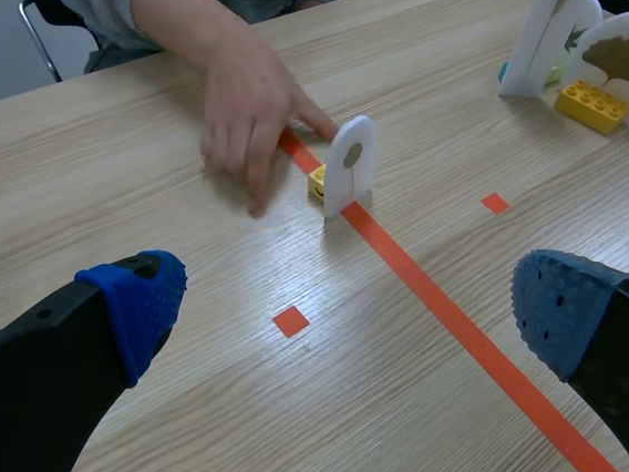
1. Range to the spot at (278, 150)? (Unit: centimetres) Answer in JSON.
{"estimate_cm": 41.9}
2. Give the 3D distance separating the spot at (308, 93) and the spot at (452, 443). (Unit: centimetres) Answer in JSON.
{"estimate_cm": 36.2}
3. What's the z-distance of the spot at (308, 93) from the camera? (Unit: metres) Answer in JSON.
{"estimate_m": 0.472}
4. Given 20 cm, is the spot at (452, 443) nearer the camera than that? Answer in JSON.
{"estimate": false}
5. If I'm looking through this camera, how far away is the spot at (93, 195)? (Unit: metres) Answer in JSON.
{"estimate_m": 0.379}
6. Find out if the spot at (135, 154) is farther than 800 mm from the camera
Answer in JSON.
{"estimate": false}
